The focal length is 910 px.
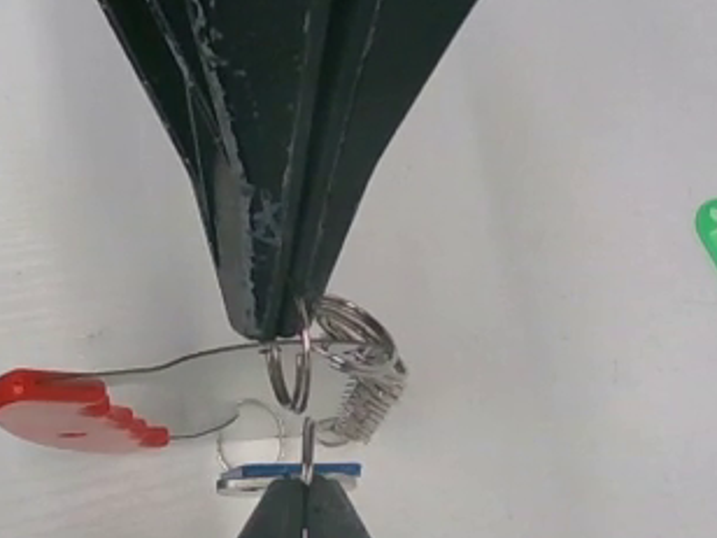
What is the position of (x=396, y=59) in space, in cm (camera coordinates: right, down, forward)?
(0.5, -2.6, 11.9)

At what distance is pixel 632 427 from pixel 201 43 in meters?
0.263

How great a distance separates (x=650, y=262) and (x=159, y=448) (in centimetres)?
19.6

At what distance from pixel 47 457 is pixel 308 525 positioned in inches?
7.24

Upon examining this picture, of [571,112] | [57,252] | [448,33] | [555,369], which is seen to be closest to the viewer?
[448,33]

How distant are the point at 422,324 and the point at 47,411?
0.164 meters

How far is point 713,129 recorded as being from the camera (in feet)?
1.237

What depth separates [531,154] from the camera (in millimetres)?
352

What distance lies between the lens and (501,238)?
339 mm

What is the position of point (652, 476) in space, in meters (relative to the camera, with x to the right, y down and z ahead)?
(0.106, 0.075, 0.326)

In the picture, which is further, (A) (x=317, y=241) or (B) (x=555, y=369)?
(B) (x=555, y=369)

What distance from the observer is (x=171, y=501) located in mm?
281

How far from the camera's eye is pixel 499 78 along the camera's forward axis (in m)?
0.359

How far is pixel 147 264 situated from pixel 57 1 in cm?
9.9

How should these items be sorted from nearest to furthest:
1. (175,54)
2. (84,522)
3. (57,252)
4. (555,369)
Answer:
(175,54) < (84,522) < (57,252) < (555,369)

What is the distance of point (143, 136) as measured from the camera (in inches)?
12.44

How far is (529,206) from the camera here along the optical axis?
346 mm

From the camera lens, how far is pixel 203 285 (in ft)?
1.001

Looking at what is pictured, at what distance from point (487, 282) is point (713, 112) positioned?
0.410ft

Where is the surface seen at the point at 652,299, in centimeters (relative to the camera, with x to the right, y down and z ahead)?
(11.0, 1.2, 34.7)

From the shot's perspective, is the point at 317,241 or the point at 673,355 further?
the point at 673,355

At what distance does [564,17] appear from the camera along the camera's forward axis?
0.375 m

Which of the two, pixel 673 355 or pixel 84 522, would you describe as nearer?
pixel 84 522
